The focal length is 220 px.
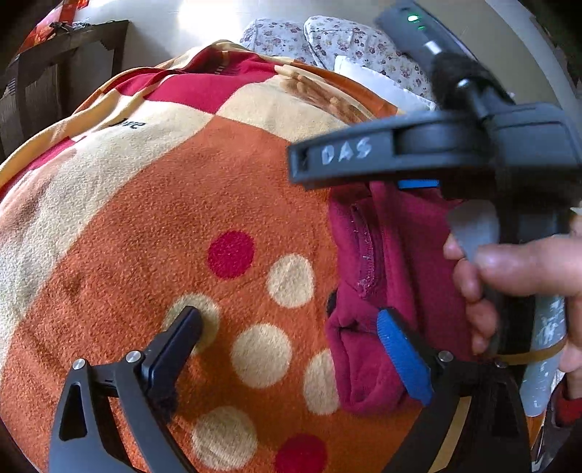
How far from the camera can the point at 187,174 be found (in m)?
0.145

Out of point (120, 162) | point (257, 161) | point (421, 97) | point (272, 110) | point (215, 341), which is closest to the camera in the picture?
point (215, 341)

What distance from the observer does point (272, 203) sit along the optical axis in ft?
0.527

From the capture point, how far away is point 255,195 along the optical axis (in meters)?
0.158

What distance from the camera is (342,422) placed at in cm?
9.2

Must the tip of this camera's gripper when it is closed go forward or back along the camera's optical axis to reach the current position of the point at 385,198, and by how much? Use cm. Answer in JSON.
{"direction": "forward", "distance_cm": 2.3}

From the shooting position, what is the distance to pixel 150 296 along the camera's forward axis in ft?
0.325

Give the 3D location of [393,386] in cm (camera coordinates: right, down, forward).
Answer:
(5.4, 7.3, 8.9)

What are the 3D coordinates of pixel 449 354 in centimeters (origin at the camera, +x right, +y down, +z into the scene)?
(6.3, 4.3, 6.3)

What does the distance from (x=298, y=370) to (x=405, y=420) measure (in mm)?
86

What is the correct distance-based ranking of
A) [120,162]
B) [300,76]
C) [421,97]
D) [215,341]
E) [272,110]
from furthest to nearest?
[421,97], [300,76], [272,110], [120,162], [215,341]

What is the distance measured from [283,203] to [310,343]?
0.325ft

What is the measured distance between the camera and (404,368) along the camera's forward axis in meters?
0.074

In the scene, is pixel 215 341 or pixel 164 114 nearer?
pixel 215 341

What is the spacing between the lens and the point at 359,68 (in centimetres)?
56.8

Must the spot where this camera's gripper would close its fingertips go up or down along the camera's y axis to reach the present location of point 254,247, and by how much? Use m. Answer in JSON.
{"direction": "up", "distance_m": 0.033}

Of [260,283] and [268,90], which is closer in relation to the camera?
[260,283]

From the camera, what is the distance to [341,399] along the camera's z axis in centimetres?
10.0

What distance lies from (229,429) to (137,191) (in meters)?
0.150

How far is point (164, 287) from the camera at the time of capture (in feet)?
0.343

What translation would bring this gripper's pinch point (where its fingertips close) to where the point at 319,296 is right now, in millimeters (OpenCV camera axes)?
(19, -2, 7)

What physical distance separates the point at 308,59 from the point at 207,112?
2.256 ft

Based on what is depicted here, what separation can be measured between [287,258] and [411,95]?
83.8 cm

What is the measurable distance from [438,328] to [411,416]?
0.207 feet

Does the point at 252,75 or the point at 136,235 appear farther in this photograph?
the point at 252,75

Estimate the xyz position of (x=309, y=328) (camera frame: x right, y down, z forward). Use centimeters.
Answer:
(1.2, 4.9, 12.3)

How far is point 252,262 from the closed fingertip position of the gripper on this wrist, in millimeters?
33
